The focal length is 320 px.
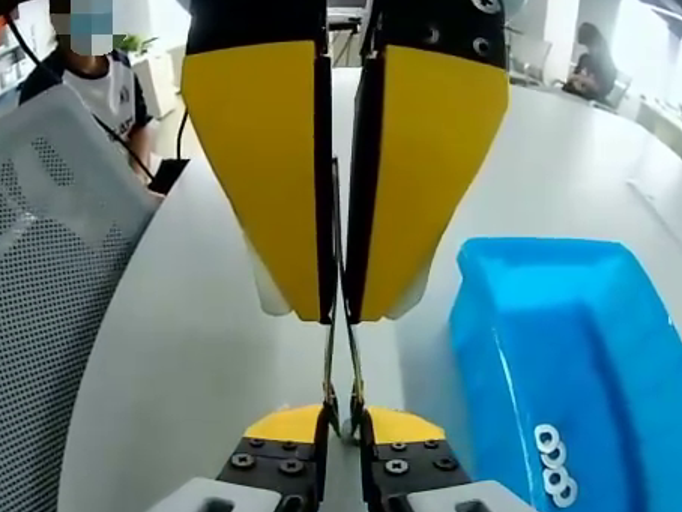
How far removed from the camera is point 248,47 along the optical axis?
0.123 ft

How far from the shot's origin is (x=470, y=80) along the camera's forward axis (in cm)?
4.0

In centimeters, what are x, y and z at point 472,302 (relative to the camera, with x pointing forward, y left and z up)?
(12.6, -5.6, -1.9)

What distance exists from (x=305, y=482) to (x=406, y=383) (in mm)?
92

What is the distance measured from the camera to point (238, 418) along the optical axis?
0.427 feet

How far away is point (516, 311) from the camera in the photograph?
0.529 ft

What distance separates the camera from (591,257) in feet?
0.449

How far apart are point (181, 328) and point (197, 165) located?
0.207 m

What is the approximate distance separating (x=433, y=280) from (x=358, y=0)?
31.29 inches

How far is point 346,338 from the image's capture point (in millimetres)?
161

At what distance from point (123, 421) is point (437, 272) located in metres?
0.204

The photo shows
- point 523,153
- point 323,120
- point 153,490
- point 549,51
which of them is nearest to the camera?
point 323,120

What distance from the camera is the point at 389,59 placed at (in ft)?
0.127

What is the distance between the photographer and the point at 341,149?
1.029 ft

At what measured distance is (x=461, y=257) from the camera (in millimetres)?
131

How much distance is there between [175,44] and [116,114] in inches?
136.99

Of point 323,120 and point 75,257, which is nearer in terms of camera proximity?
point 323,120

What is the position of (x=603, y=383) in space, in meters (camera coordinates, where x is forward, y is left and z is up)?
(0.124, -0.149, -0.072)

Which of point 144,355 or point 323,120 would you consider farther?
point 144,355

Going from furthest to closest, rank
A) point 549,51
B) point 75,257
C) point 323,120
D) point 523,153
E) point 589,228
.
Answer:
point 549,51
point 523,153
point 589,228
point 75,257
point 323,120

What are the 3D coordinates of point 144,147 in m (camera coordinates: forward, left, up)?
(0.693, 0.518, 0.289)

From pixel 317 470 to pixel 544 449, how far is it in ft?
0.366

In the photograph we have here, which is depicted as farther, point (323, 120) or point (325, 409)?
point (325, 409)
